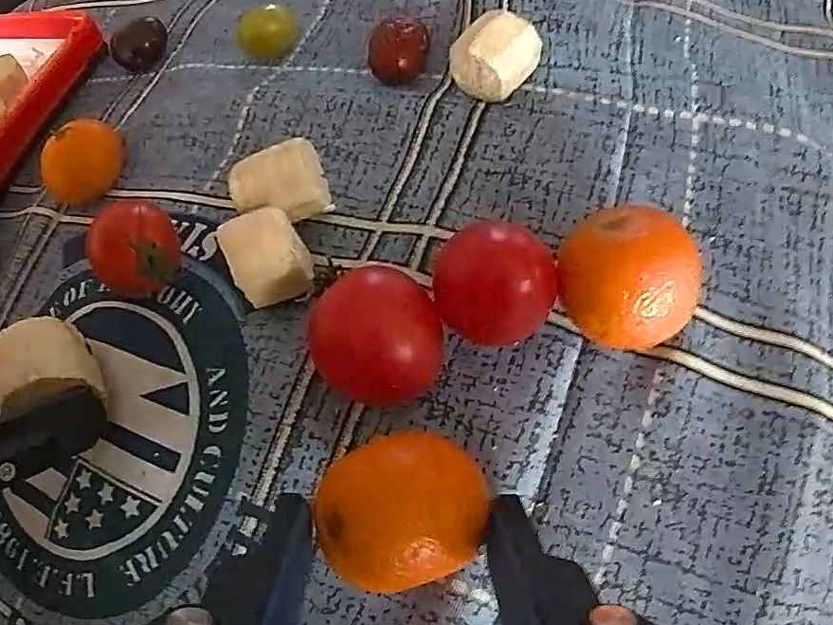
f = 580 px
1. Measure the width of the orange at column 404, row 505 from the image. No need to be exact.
4 centimeters
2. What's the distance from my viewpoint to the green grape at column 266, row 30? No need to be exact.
20 centimeters
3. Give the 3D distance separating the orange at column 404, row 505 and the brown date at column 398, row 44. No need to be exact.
16 centimeters
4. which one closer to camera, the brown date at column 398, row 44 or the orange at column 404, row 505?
the orange
